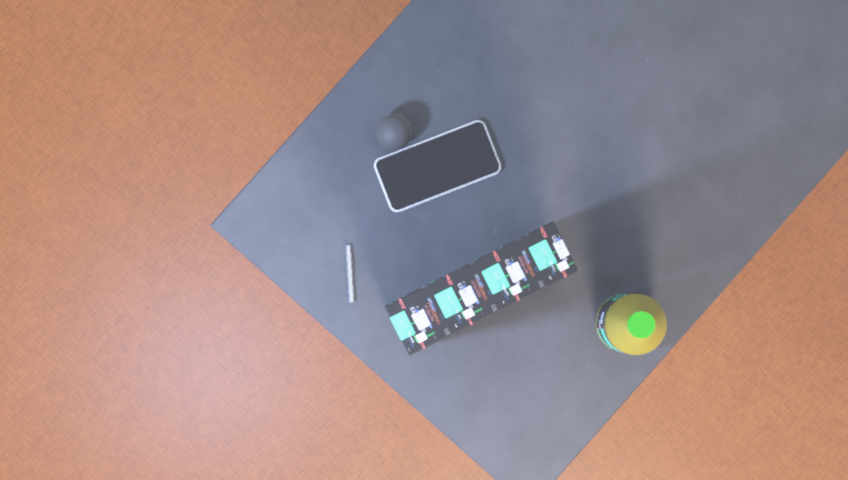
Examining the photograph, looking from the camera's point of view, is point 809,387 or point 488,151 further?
point 809,387

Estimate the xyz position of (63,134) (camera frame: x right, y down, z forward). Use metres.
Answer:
(-0.607, -0.178, 3.236)

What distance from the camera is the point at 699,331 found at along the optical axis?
3.240m

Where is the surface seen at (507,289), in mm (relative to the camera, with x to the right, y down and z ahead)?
(88, 52, 2026)

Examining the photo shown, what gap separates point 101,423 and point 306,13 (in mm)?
771

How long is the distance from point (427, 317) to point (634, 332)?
0.262 meters

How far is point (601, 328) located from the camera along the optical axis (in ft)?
7.361

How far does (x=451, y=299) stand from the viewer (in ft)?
6.643

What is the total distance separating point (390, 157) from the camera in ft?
7.551

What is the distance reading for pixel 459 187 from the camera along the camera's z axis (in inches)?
90.64

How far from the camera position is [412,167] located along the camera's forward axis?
230.2 centimetres

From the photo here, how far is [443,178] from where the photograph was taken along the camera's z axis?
2.302 meters

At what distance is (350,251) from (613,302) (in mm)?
324

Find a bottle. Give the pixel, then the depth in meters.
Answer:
(631, 323), 2.145 meters

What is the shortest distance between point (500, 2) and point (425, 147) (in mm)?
198

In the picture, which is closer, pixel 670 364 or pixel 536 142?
pixel 536 142

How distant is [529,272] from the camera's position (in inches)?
79.79
